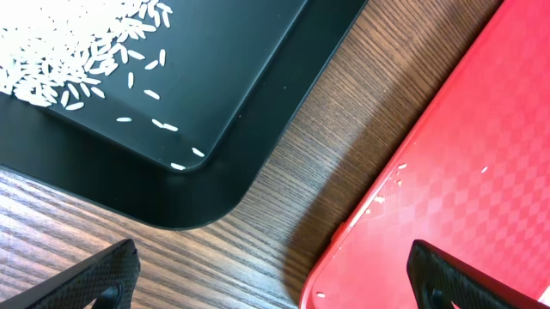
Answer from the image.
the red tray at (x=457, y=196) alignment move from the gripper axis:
14 centimeters to the right, 5 centimeters down.
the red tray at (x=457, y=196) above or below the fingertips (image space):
Above.
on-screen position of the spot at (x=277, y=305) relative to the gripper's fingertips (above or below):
Below.
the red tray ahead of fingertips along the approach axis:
10 centimeters.
